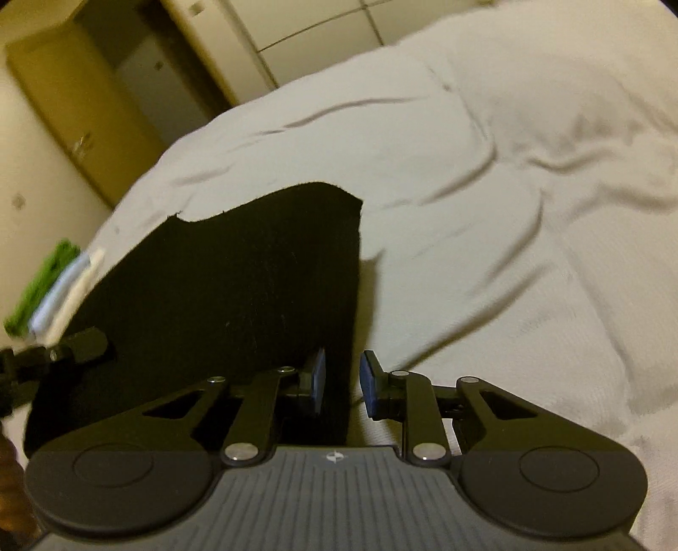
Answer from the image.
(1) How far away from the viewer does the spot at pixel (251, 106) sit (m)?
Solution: 1.02 m
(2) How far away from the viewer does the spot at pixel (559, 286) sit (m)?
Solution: 0.18 m
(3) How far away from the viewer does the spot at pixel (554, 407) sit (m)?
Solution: 0.13 m
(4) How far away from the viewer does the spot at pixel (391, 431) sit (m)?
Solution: 0.15 m
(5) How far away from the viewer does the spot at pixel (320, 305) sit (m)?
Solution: 0.18 m
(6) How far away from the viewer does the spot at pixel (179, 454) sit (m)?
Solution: 0.05 m
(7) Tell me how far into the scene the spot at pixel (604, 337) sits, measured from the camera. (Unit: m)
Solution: 0.14 m
